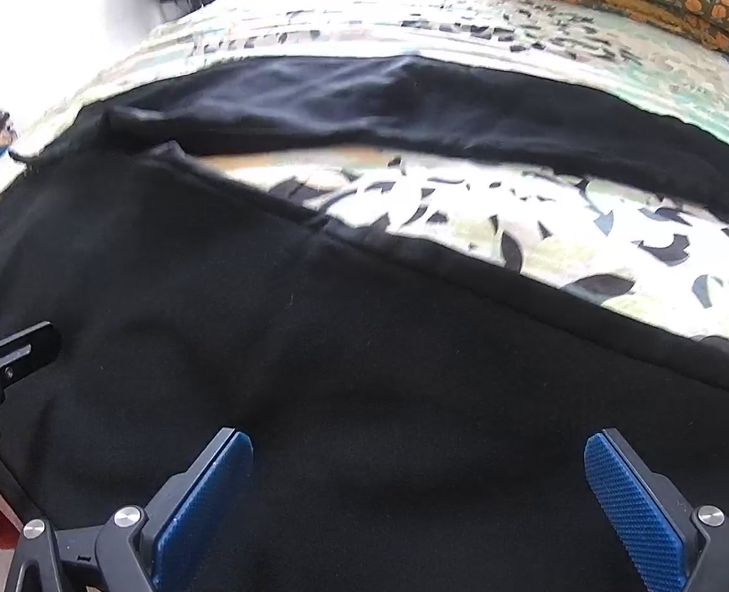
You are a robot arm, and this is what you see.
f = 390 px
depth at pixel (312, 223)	167 millimeters
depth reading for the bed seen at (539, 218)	186 millimeters
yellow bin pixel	not visible
